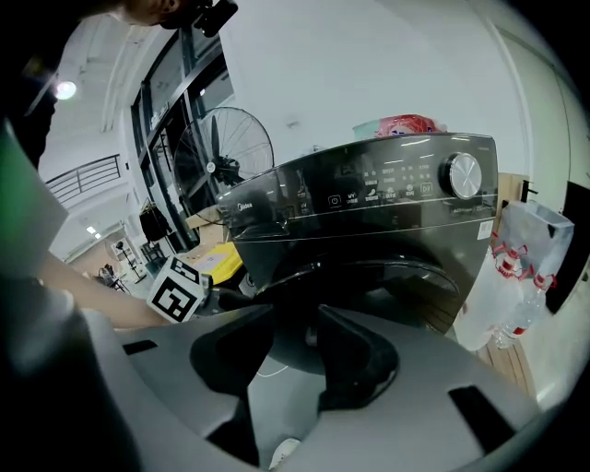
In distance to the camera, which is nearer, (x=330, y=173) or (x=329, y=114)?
(x=330, y=173)

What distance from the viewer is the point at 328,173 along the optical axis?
0.611 feet

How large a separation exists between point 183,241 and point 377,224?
10.906 ft

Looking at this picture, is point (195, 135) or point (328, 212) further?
point (195, 135)

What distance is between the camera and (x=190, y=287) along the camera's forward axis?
0.159 metres

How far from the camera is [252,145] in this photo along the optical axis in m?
0.722

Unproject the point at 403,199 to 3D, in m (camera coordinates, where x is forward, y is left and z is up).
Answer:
(0.161, -0.148, 0.053)

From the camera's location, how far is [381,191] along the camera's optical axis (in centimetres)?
16.9

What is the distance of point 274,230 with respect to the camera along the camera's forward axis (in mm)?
275

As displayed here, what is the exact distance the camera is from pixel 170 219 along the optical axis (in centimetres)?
227.6

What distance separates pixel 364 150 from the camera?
156 mm

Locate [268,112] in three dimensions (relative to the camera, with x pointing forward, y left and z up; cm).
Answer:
(77.3, 19.1, 87.6)

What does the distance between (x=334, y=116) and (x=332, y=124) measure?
0.179 ft

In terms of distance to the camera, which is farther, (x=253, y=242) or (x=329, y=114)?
(x=329, y=114)

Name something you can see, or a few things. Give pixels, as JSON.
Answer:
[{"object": "door", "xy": [368, 295]}]

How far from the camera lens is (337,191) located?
192 mm

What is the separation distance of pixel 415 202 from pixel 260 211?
0.859 ft

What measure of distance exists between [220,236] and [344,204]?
125.9 cm
